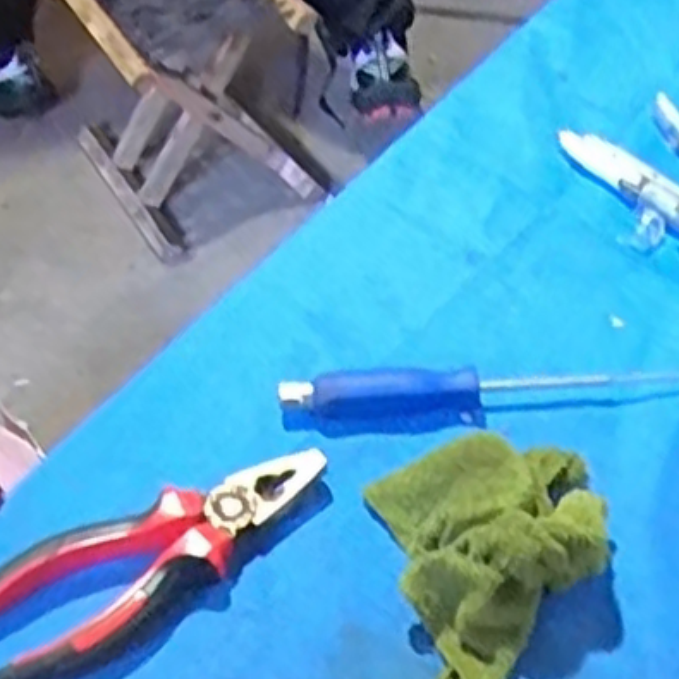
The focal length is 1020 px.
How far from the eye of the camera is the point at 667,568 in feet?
1.377

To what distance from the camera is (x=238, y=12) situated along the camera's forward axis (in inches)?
53.11

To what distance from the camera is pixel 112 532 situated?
1.364ft

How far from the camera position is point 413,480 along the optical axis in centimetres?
43.5

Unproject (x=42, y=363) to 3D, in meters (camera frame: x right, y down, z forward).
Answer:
(-0.405, 0.033, 1.381)

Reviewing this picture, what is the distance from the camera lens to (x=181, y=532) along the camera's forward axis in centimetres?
41.7

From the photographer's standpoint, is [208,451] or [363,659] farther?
[208,451]

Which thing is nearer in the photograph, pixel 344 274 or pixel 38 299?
pixel 344 274

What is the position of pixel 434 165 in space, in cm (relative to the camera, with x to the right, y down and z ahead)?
(5.4, -9.9, 59.4)

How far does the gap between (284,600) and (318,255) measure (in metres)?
0.199

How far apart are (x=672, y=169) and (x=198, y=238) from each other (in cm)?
99.0

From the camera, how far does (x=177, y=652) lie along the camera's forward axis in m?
0.398

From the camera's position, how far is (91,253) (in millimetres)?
1465

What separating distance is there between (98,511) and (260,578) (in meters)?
0.075

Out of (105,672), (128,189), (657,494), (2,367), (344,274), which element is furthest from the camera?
(128,189)

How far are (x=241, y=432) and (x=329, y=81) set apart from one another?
105.6 cm

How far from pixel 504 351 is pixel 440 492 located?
105 millimetres

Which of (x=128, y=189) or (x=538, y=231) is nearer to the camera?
(x=538, y=231)

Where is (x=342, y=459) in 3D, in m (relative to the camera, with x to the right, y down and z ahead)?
(0.001, 0.054, 0.455)

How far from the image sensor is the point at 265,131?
1619 millimetres

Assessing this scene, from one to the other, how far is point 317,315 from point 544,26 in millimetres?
291

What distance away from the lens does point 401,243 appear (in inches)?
21.46

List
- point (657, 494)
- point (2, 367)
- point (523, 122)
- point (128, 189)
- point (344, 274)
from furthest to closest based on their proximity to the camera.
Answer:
1. point (128, 189)
2. point (2, 367)
3. point (523, 122)
4. point (344, 274)
5. point (657, 494)
